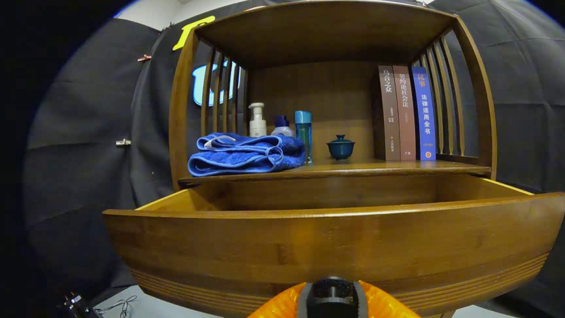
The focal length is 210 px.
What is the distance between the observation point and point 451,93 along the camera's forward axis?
1.158 ft

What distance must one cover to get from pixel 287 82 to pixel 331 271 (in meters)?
0.636

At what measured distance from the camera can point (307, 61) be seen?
2.026 feet

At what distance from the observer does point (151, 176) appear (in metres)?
1.104

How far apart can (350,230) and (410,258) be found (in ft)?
0.173

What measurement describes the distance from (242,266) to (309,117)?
432mm

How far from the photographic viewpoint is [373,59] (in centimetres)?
57.6

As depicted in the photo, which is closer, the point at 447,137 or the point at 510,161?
the point at 447,137

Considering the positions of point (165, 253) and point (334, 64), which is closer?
point (165, 253)

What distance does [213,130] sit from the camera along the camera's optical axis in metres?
0.490

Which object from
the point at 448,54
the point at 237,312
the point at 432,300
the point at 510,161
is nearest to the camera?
the point at 432,300

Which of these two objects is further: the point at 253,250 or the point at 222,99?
the point at 222,99

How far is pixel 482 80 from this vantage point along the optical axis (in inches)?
8.34

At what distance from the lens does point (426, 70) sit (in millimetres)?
431

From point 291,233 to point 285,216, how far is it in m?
0.014

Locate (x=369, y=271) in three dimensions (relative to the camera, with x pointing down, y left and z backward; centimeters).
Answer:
(9.0, -5.8, -12.1)

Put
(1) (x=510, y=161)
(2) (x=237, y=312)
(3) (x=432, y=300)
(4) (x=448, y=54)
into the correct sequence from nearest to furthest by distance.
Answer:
(3) (x=432, y=300), (2) (x=237, y=312), (4) (x=448, y=54), (1) (x=510, y=161)

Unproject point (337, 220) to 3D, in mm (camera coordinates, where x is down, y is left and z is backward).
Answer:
(44, -34, -124)

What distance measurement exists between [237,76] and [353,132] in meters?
0.398

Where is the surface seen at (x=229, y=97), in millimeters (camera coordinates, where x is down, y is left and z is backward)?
(-194, 150, -550)

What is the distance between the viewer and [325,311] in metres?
0.089

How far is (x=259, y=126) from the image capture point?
539mm

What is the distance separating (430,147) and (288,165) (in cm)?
32.8
